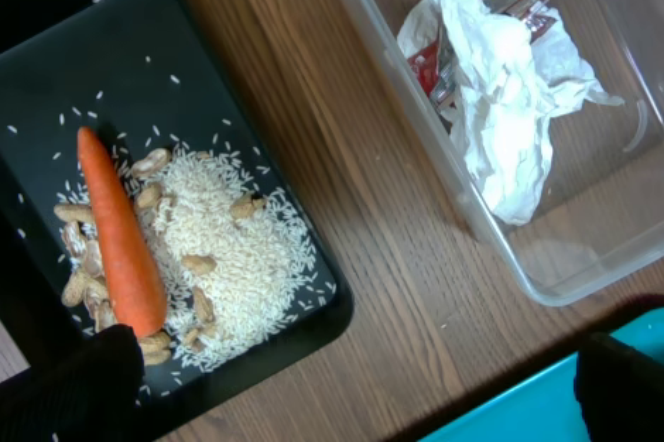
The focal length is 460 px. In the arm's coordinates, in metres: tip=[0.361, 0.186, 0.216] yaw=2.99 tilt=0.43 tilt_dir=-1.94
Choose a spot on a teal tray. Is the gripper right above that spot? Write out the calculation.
Teal tray: pixel (533, 413)
Going straight down, the gripper lands at: (325, 225)
Offset right in the image ≈ 0.151 m
Offset up in the image ≈ -0.137 m
Image right, in the arm's axes = (cos(yaw), sin(yaw)) = (cos(2.99), sin(2.99)) = (-0.989, 0.151)
Image up, in the arm's axes = (-sin(yaw), cos(yaw)) = (-0.151, -0.989)
Move = offset right × image right + offset up × image up = 0.151 × (-0.989, 0.151) + (-0.137) × (-0.151, -0.989) = (-0.129, 0.158) m
Goal = tip + move = (0.361, 0.186) + (-0.129, 0.158) = (0.232, 0.344) m
Length of the move = √((-0.129)² + 0.158²) = 0.204 m
Lined up (within 0.02 m)? 0.204 ≥ 0.02, so no
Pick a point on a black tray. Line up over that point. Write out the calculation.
Black tray: pixel (14, 61)
Going straight down, the gripper lands at: (325, 225)
Offset right in the image ≈ -0.200 m
Offset up in the image ≈ 0.105 m
Image right, in the arm's axes = (cos(yaw), sin(yaw)) = (cos(2.99), sin(2.99)) = (-0.989, 0.151)
Image up, in the arm's axes = (-sin(yaw), cos(yaw)) = (-0.151, -0.989)
Move = offset right × image right + offset up × image up = -0.200 × (-0.989, 0.151) + 0.105 × (-0.151, -0.989) = (0.182, -0.134) m
Goal = tip + move = (0.361, 0.186) + (0.182, -0.134) = (0.543, 0.052) m
Length of the move = √(0.182² + (-0.134)²) = 0.226 m
Already lined up (within 0.02 m)? 0.226 ≥ 0.02, so no
